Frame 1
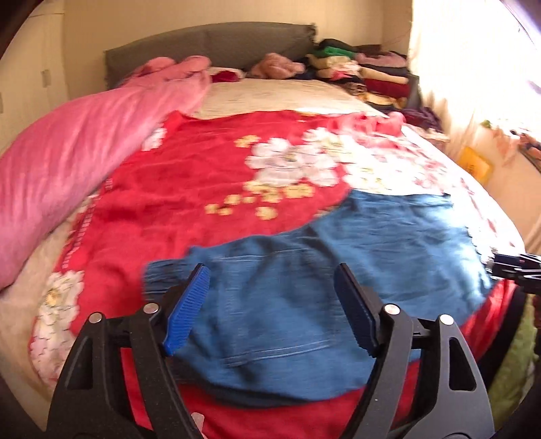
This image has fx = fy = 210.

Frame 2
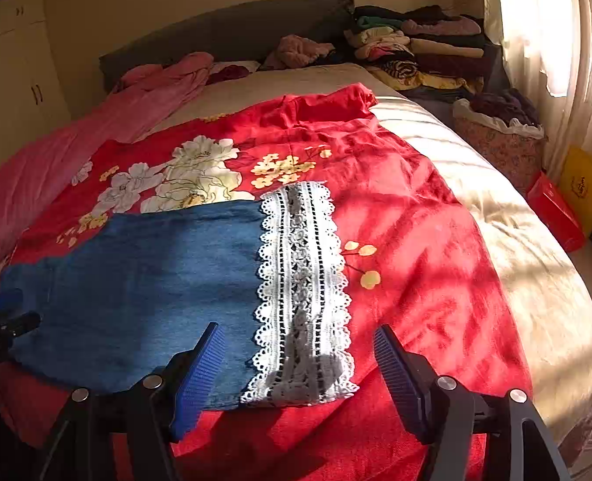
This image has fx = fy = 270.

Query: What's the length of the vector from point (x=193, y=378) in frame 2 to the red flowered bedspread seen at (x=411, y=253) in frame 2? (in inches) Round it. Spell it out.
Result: Eight inches
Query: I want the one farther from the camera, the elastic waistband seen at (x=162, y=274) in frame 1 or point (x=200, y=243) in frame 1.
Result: Point (x=200, y=243) in frame 1
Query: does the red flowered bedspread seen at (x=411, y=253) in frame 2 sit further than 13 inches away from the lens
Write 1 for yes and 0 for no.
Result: 0
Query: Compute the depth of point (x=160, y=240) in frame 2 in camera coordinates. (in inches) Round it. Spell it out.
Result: Eleven inches
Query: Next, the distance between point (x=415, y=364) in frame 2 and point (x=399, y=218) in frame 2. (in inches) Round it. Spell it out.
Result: Eight inches
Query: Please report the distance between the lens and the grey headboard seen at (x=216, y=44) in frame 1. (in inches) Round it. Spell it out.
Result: Fifty-four inches
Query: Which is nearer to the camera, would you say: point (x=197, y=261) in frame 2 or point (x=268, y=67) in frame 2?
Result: Point (x=197, y=261) in frame 2
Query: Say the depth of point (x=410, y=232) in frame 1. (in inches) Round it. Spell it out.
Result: Nine inches
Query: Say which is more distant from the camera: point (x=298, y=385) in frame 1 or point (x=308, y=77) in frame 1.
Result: Point (x=308, y=77) in frame 1
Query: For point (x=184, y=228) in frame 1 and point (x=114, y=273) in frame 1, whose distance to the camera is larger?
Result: Point (x=184, y=228) in frame 1
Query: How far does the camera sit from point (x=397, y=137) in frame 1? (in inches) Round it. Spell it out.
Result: Twenty-one inches
